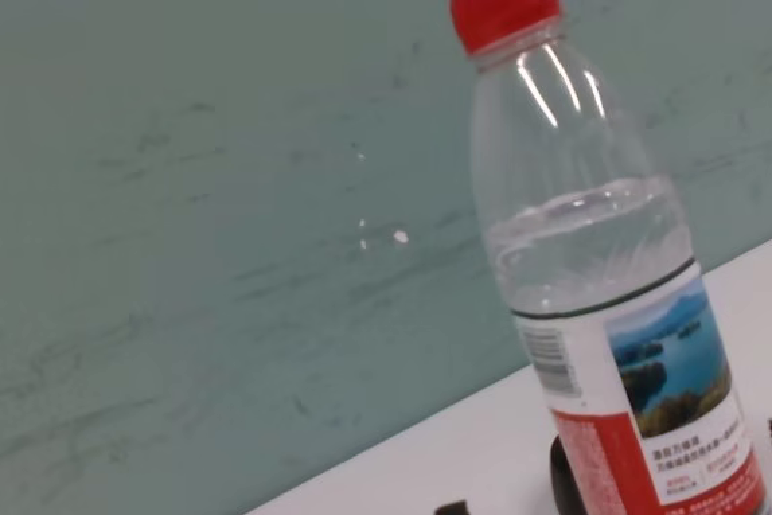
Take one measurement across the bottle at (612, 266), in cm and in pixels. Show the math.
Physical size: about 6.0 cm
Endpoints: (505, 299), (690, 243)
Size in the image = sqrt((690 - 505)^2 + (299 - 243)^2) = 193 px
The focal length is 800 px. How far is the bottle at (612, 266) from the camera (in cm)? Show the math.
Depth = focal length * physical size / size in the image = 800 * 6.0 / 193 = 24.9 cm
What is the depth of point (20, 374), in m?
0.459
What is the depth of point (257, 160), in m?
0.494
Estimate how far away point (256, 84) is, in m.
0.487
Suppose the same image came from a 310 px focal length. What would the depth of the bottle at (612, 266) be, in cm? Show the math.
Depth = focal length * physical size / size in the image = 310 * 6.0 / 193 = 9.6 cm
